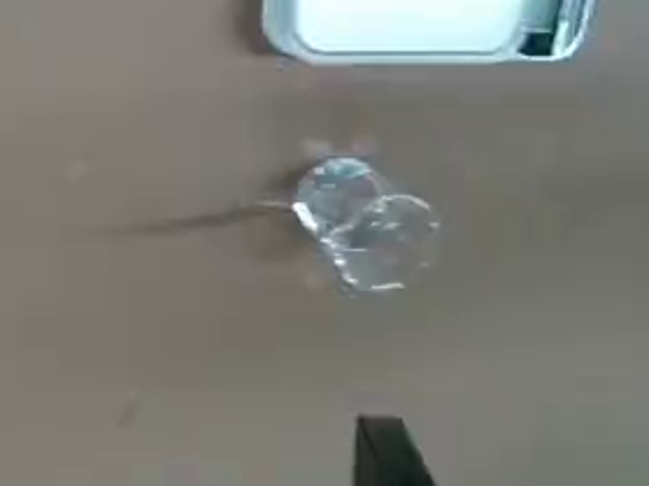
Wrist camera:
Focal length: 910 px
<question>Depth of the spot at pixel [598, 445] from the viewer (centimetres)? Just the number.</question>
<answer>74.3</answer>
<question>Which of these is closer to the viewer: the spot at pixel [140, 77] or the spot at pixel [543, 445]?</question>
<answer>spot at pixel [140, 77]</answer>
<question>camera to the spot at pixel [538, 33] distance pls
Answer in centimetres. Just the number.</question>
<answer>54.8</answer>
